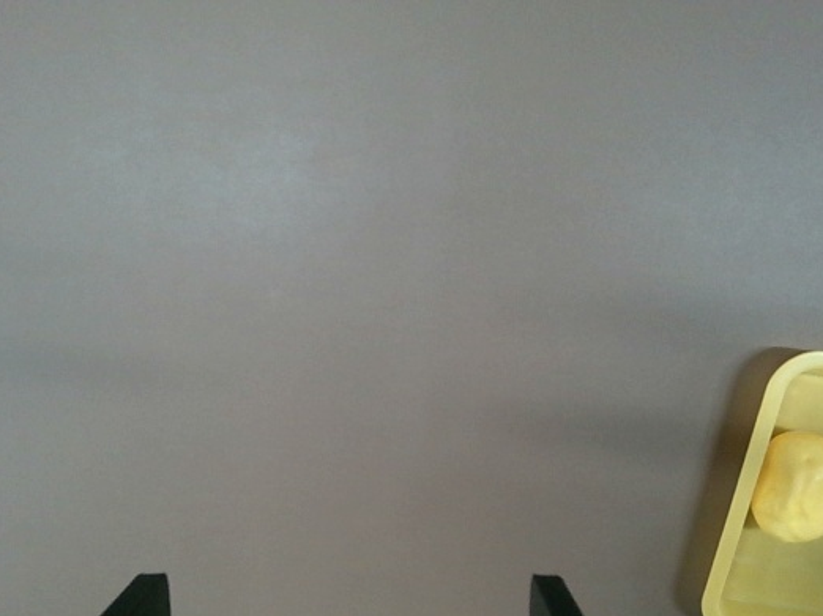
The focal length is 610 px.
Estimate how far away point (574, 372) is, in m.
0.516
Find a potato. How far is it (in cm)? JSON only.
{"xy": [800, 495], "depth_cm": 47.2}
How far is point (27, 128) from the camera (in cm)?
52.9
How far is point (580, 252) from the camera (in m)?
0.495
